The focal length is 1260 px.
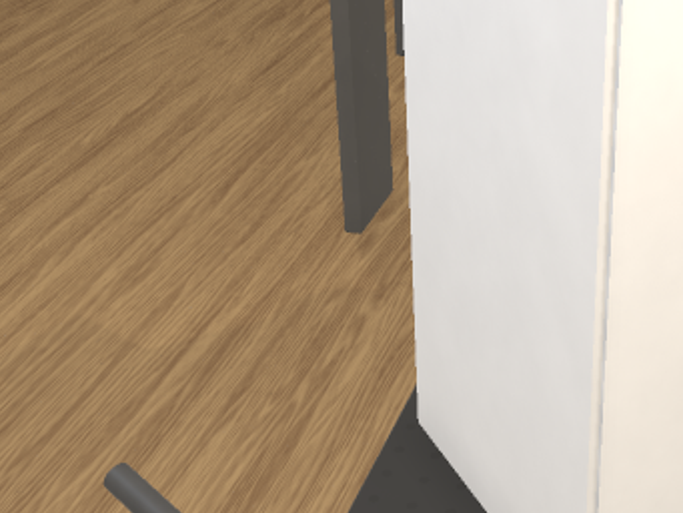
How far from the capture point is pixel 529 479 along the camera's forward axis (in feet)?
3.139

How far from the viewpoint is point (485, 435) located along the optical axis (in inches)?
40.21

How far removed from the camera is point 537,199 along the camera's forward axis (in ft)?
2.730

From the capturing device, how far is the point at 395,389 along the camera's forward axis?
247.1 cm

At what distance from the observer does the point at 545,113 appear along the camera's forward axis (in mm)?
793
